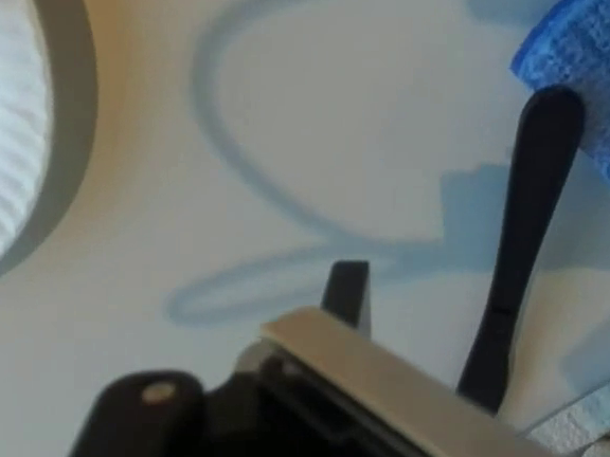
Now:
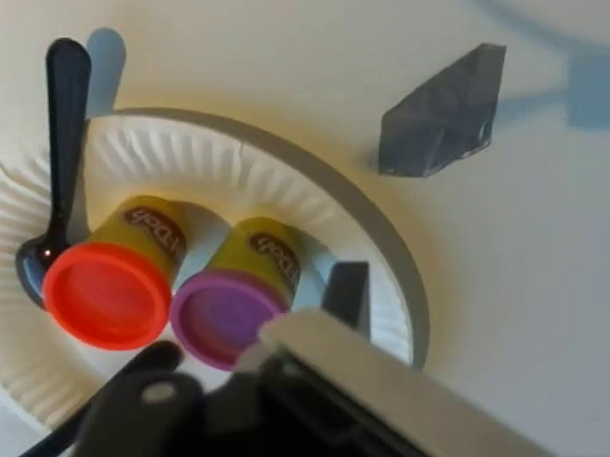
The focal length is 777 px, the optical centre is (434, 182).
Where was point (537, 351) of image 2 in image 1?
[246, 213]
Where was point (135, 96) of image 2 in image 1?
out of view
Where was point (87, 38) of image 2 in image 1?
out of view
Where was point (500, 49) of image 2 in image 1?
out of view
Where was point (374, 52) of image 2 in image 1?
out of view
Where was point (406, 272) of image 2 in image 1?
[67, 29]
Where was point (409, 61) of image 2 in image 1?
out of view
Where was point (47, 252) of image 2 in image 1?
out of view
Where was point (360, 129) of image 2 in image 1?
out of view
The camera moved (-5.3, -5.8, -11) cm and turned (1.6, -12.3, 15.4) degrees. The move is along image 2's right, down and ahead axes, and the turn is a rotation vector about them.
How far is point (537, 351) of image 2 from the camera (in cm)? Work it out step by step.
Same point in image 1: (246, 213)
Lens distortion: small
Without the rotation = (246, 213) rotated by (-1.6, 12.3, -15.4) degrees = (432, 259)
Shift in x = 432 − 537 = -105 px
Pixels from centre = 432 − 434 = -2 px
Depth = (focal length × move right − pixels from centre × move ahead) / shift = (777 × (-5.3) − (-2) × (-11)) / (-105) = (-4118.1 − 22) / (-105) = -4140.1 / (-105) = 39.4 cm
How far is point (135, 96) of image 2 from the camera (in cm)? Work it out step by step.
Same point in image 1: out of view, so can't triangulate
Depth ≈ 33.2 cm
